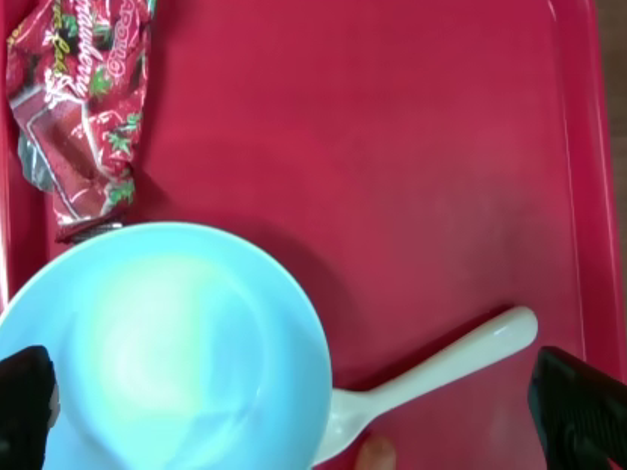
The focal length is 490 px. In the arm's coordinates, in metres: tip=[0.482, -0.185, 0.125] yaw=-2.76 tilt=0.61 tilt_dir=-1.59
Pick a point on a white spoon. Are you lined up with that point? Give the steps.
White spoon: pixel (502, 336)
Going straight down, the gripper lands at: (218, 302)
Offset right in the picture ≈ 0.143 m
Offset up in the picture ≈ -0.020 m
Picture right, in the arm's axes = (cos(yaw), sin(yaw)) = (cos(-2.76), sin(-2.76)) = (-0.928, -0.372)
Picture up, in the arm's axes = (-sin(yaw), cos(yaw)) = (0.372, -0.928)
Move = offset right * picture right + offset up * picture up = 0.143 * (-0.928, -0.372) + (-0.020) * (0.372, -0.928) = (-0.140, -0.035) m
Target = tip + move = (0.482, -0.185) + (-0.140, -0.035) = (0.342, -0.220) m
Length of the move = sqrt((-0.140)^2 + (-0.035)^2) = 0.144 m
Lined up (within 0.02 m)? 0.144 >= 0.02, so no
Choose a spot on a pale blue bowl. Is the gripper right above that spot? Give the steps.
Pale blue bowl: pixel (166, 312)
Going straight down, the gripper lands at: (218, 302)
Offset right in the picture ≈ -0.022 m
Offset up in the picture ≈ -0.004 m
Picture right, in the arm's axes = (cos(yaw), sin(yaw)) = (cos(-2.76), sin(-2.76)) = (-0.928, -0.372)
Picture up, in the arm's axes = (-sin(yaw), cos(yaw)) = (0.372, -0.928)
Move = offset right * picture right + offset up * picture up = -0.022 * (-0.928, -0.372) + (-0.004) * (0.372, -0.928) = (0.019, 0.012) m
Target = tip + move = (0.482, -0.185) + (0.019, 0.012) = (0.501, -0.173) m
Length of the move = sqrt(0.019^2 + 0.012^2) = 0.022 m
Lined up (within 0.02 m)? 0.022 >= 0.02, so no
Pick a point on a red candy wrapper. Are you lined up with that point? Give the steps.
Red candy wrapper: pixel (79, 40)
Going straight down, the gripper lands at: (218, 302)
Offset right in the picture ≈ -0.060 m
Offset up in the picture ≈ 0.107 m
Picture right, in the arm's axes = (cos(yaw), sin(yaw)) = (cos(-2.76), sin(-2.76)) = (-0.928, -0.372)
Picture up, in the arm's axes = (-sin(yaw), cos(yaw)) = (0.372, -0.928)
Move = offset right * picture right + offset up * picture up = -0.060 * (-0.928, -0.372) + 0.107 * (0.372, -0.928) = (0.095, -0.077) m
Target = tip + move = (0.482, -0.185) + (0.095, -0.077) = (0.577, -0.262) m
Length of the move = sqrt(0.095^2 + (-0.077)^2) = 0.122 m
Lined up (within 0.02 m)? 0.122 >= 0.02, so no
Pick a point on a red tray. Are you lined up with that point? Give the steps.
Red tray: pixel (378, 132)
Going straight down, the gripper lands at: (218, 302)
Offset right in the picture ≈ 0.078 m
Offset up in the picture ≈ 0.083 m
Picture right, in the arm's axes = (cos(yaw), sin(yaw)) = (cos(-2.76), sin(-2.76)) = (-0.928, -0.372)
Picture up, in the arm's axes = (-sin(yaw), cos(yaw)) = (0.372, -0.928)
Move = offset right * picture right + offset up * picture up = 0.078 * (-0.928, -0.372) + 0.083 * (0.372, -0.928) = (-0.042, -0.106) m
Target = tip + move = (0.482, -0.185) + (-0.042, -0.106) = (0.440, -0.291) m
Length of the move = sqrt((-0.042)^2 + (-0.106)^2) = 0.114 m
Lined up (within 0.02 m)? 0.114 >= 0.02, so no
